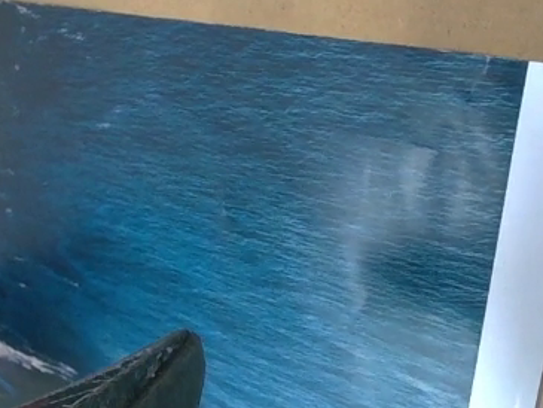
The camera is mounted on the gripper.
Operator: Find the distance between point (173, 303) and the camera.
Robot: about 22.4 cm
Operator: When you look at this photo, can you tell me which of the two, point (274, 349) or point (464, 107), is positioned farther away from the camera that took it?
Robot: point (274, 349)
Operator: What is the depth value of point (445, 40)?
Robot: about 15.0 cm
Operator: What's the range from the camera to point (463, 115)?
Robot: about 14.9 cm
Operator: What's the distance from my viewpoint to point (493, 338)?
Robot: about 14.9 cm
